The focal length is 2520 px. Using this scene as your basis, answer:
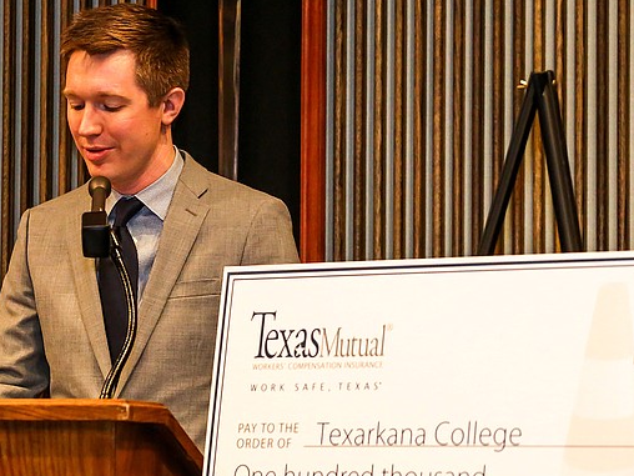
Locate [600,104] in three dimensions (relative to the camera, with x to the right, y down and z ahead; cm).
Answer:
(74, -35, 653)

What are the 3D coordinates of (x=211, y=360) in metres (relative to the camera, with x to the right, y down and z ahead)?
(-0.21, 0.24, 4.90)

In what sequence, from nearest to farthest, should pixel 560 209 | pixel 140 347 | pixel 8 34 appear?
pixel 140 347 → pixel 560 209 → pixel 8 34

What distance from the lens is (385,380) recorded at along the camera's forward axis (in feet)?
11.5

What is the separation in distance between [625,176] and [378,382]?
307 centimetres

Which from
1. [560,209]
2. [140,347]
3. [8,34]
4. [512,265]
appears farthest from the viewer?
[8,34]

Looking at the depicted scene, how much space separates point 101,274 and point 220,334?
4.01ft

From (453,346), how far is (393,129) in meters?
3.35

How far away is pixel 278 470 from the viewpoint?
11.7 ft

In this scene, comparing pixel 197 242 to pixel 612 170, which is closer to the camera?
pixel 197 242

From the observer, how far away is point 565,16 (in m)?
6.62

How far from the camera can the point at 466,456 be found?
11.0 ft

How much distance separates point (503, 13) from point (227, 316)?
121 inches

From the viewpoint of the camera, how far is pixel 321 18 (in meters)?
6.83

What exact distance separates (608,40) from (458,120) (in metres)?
0.46

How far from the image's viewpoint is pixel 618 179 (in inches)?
255

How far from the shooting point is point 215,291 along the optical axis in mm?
4952

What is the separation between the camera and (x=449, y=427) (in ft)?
11.2

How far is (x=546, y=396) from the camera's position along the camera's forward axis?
3.32 metres

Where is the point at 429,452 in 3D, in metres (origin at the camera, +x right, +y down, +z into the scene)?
(0.15, 0.29, 3.41)

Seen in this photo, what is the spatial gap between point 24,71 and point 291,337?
12.4ft

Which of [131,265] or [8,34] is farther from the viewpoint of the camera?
[8,34]

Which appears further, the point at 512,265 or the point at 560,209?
the point at 560,209
